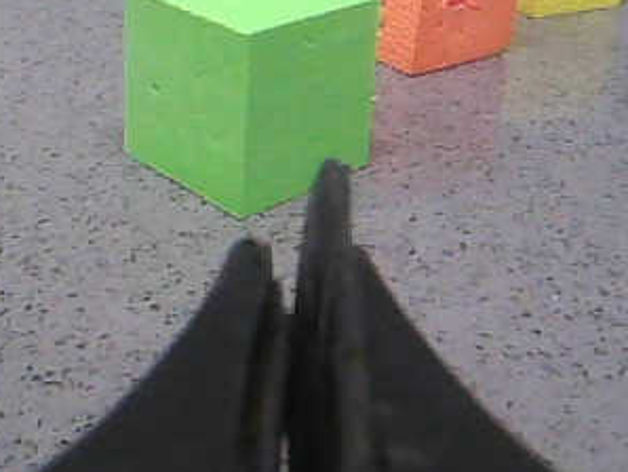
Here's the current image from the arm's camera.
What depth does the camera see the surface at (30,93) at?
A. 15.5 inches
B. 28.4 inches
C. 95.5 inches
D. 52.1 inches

A.

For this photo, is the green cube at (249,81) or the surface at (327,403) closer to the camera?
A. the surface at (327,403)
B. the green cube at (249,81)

A.

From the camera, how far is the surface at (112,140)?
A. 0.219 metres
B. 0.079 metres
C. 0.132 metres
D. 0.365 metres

D.

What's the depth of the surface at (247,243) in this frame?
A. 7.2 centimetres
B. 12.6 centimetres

B.

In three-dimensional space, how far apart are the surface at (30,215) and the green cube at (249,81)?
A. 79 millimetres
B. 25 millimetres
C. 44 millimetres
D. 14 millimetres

A.

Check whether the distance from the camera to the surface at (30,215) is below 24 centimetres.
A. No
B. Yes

A.

